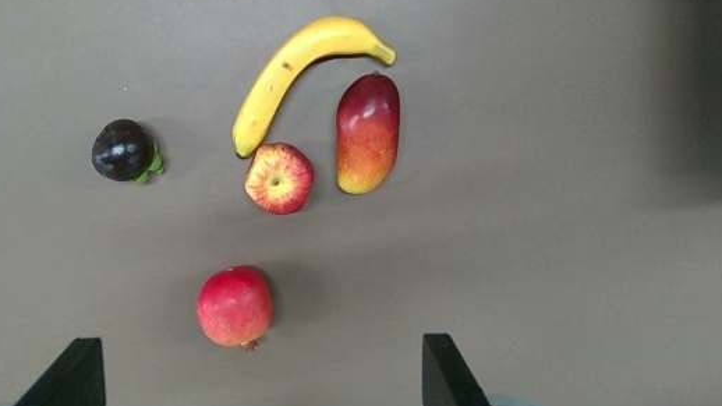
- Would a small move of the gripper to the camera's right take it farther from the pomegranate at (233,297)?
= yes
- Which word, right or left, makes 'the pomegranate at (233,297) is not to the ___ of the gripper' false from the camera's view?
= left
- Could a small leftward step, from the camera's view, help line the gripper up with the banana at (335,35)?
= no
